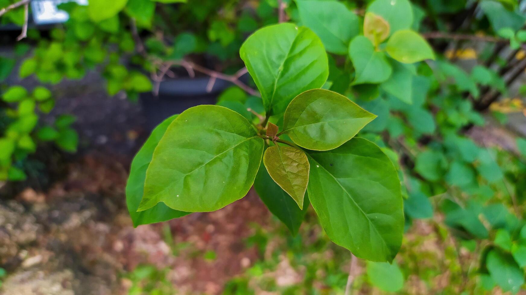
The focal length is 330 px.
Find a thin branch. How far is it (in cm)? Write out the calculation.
Pixel: (219, 75)
Endpoints: (175, 61), (259, 94)
Size in the image = sqrt((259 - 175)^2 + (94 - 61)^2) = 90 px
True size: about 9.5 cm
Depth = focal length * true size / size in the image = 330 * 9.5 / 90 = 34.8 cm
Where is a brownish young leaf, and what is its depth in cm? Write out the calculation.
Pixel: (289, 170)
Endpoints: (274, 145), (302, 208)
Size in the image = sqrt((302 - 274)^2 + (208 - 145)^2) = 69 px
True size: about 3.4 cm
Depth = focal length * true size / size in the image = 330 * 3.4 / 69 = 16.3 cm
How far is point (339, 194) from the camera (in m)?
0.175
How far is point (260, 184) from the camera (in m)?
0.195
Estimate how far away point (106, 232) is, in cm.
48.8
